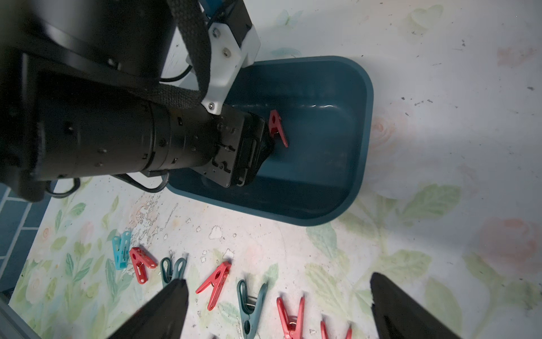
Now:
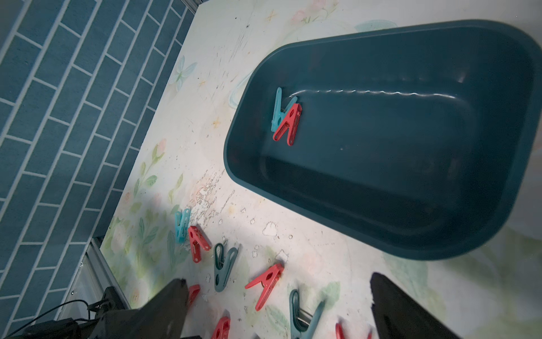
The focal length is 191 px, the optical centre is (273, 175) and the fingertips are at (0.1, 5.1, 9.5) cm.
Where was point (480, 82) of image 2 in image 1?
[348, 97]
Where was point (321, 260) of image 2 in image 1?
[261, 248]
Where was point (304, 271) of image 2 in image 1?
[248, 262]
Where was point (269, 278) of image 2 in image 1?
[218, 276]
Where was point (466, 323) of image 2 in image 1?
[362, 267]
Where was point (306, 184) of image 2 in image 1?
[244, 187]
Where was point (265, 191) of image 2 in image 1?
[208, 198]
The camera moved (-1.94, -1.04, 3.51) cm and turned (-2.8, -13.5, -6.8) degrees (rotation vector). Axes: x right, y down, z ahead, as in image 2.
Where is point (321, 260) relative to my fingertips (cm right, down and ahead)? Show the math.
In image 1: (261, 248)
Lens distortion: small
With the camera's turn undone = (261, 248) rotated by (2.8, 13.5, 6.8) degrees = (298, 239)
Parallax in x = 298 - 321 = -23 px
Pixels from centre = 298 - 273 = 25 px
Depth = (focal length * move right - pixels from centre * move ahead) / parallax = (191 * (-1.94) - 25 * 3.51) / (-23) = (-370.54 - 87.75) / (-23) = -458.29 / (-23) = 19.9 cm
Right of the camera ≈ 5.0 cm
Down from the camera ≈ 8.3 cm
From the fingertips = (right, down, depth) - fingertips = (5.0, 8.3, 19.9) - (0.1, 5.1, 9.5) = (4.9, 3.2, 10.4) cm
Between the fingers? no
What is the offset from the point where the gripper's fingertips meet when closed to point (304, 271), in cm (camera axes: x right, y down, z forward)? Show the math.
In image 1: (248, 262)
Lens distortion: small
With the camera's turn undone = (248, 262) rotated by (2.8, 13.5, 6.8) degrees = (284, 249)
Parallax in y = 249 - 271 = -22 px
Pixels from centre = 249 - 175 = 74 px
Depth = (focal length * move down - pixels from centre * move ahead) / parallax = (191 * (-1.04) - 74 * 3.51) / (-22) = (-198.64 - 259.74) / (-22) = -458.38 / (-22) = 20.8 cm
Right of the camera ≈ 3.4 cm
Down from the camera ≈ 9.8 cm
From the fingertips = (right, down, depth) - fingertips = (3.4, 9.8, 20.8) - (0.1, 5.1, 9.5) = (3.3, 4.7, 11.3) cm
Between the fingers? no
